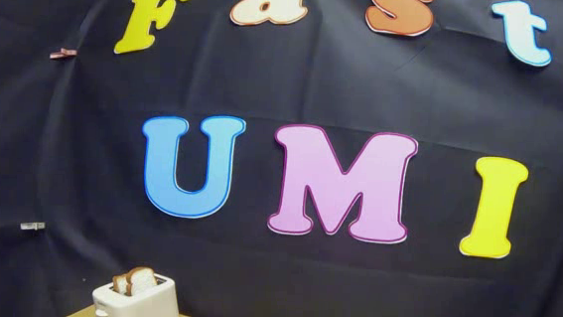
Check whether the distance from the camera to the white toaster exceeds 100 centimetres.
No
